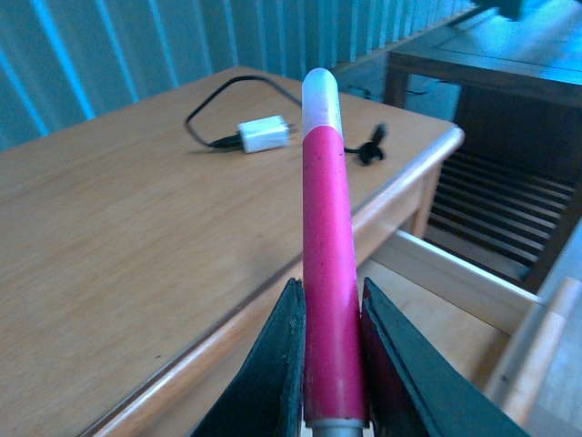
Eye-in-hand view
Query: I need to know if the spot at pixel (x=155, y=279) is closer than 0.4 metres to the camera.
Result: yes
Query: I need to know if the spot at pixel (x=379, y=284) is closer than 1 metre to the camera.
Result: yes
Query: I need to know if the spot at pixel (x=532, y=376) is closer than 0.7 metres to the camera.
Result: yes
